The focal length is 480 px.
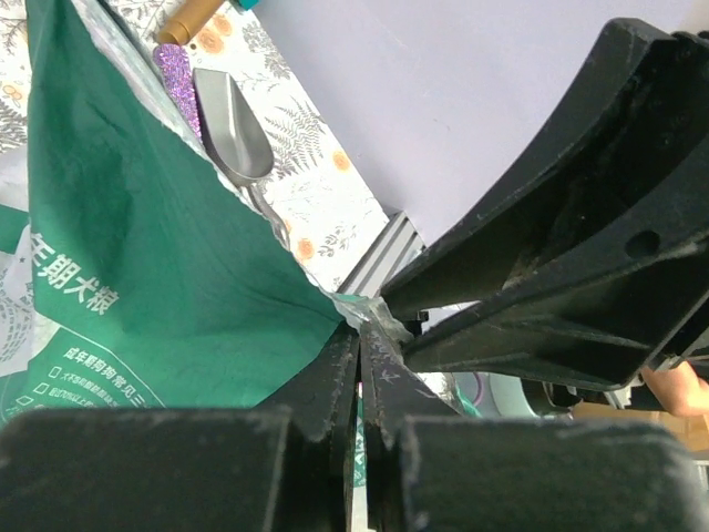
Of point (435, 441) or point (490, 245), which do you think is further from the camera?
point (490, 245)

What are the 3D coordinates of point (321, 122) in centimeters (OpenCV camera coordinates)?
(-4.9, -21.7, 72.4)

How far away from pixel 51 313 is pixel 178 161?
5.8cm

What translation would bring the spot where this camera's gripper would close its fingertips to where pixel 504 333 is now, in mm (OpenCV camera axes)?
(47, 1, 2)

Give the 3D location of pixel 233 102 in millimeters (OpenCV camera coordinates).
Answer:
(-143, -194, 568)

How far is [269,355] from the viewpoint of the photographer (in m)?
0.15

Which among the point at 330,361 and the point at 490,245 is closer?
the point at 330,361

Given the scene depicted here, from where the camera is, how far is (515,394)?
2.767ft

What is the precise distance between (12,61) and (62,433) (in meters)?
0.52

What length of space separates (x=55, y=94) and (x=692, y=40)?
0.572 feet

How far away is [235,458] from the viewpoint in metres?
0.03

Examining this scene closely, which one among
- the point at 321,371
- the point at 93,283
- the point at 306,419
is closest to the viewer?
the point at 306,419

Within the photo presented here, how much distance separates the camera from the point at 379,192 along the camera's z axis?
782 mm

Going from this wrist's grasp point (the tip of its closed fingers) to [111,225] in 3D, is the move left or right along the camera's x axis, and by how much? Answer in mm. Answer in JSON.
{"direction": "left", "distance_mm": 71}

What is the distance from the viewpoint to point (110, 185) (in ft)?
0.44

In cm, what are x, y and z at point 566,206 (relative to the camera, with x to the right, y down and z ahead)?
(7.4, -2.1, 16.3)

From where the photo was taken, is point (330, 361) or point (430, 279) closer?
point (330, 361)

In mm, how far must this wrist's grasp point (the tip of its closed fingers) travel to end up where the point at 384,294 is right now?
27

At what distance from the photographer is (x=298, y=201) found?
0.64 m

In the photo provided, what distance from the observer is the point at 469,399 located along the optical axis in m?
0.80

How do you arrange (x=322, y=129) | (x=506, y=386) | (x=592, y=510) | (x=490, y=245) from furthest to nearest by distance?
(x=506, y=386), (x=322, y=129), (x=490, y=245), (x=592, y=510)

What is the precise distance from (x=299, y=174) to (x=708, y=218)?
57.7 centimetres

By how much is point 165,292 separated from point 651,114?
158mm

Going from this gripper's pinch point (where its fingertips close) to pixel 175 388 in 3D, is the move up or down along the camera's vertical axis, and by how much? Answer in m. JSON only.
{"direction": "down", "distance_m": 0.019}

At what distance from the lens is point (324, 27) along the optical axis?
68.2 cm

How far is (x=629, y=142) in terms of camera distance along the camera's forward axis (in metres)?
0.15

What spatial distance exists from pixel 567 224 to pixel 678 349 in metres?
0.06
